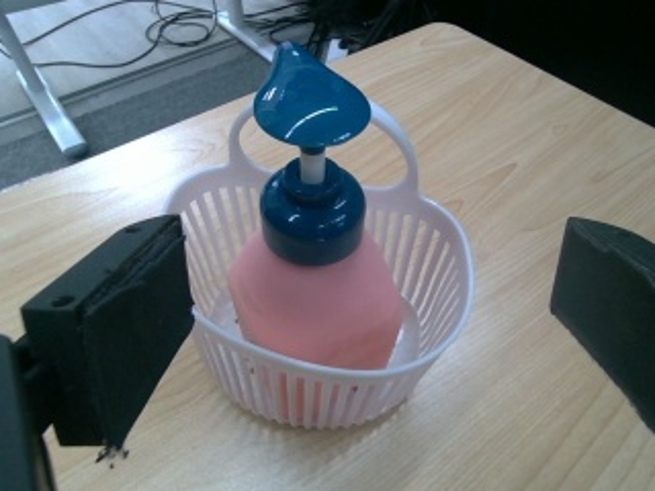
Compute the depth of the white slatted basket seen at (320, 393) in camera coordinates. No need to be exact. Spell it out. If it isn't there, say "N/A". Eighteen centimetres.
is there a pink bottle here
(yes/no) Yes.
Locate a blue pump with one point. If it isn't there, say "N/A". (312, 109)
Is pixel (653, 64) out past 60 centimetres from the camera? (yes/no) Yes.
